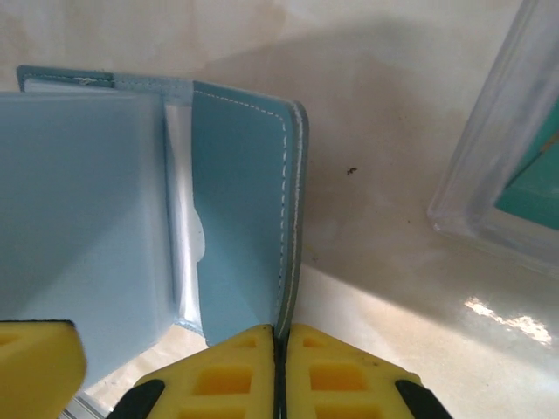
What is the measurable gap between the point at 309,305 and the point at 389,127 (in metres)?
0.065

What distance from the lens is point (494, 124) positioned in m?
0.079

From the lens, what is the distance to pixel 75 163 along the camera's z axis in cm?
9.0

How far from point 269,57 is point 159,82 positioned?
0.129 ft

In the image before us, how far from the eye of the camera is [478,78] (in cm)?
7.8

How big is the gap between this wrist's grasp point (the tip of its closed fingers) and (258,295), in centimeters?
2.0

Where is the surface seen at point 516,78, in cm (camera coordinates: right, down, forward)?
(5.2, -3.0, 7.5)

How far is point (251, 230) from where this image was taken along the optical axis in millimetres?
104

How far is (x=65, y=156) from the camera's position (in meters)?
0.087

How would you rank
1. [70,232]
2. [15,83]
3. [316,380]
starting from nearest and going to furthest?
[316,380]
[70,232]
[15,83]

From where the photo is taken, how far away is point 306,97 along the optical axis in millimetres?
98

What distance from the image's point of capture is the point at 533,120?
0.076 m

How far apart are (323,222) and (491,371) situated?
0.064 m

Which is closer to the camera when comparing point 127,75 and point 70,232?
point 70,232

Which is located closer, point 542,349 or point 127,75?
point 542,349

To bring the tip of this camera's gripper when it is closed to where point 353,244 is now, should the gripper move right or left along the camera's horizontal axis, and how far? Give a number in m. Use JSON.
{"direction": "right", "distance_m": 0.022}

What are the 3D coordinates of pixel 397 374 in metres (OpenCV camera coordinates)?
(0.023, 0.031, 0.065)

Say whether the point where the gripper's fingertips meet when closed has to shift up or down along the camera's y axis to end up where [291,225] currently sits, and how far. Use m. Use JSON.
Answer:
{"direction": "up", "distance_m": 0.032}

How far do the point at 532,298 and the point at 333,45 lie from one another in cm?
8.3

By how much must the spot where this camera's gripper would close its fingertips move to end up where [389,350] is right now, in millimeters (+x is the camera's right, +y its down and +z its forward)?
(35, 9, 17)

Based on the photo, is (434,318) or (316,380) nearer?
(316,380)

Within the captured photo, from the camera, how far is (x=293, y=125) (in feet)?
0.290

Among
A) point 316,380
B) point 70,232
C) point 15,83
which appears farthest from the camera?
point 15,83

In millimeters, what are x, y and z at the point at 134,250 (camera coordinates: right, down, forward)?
(-49, 12, 116)

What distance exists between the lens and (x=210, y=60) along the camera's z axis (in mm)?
108

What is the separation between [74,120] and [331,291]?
0.090 metres

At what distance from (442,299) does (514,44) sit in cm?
6.6
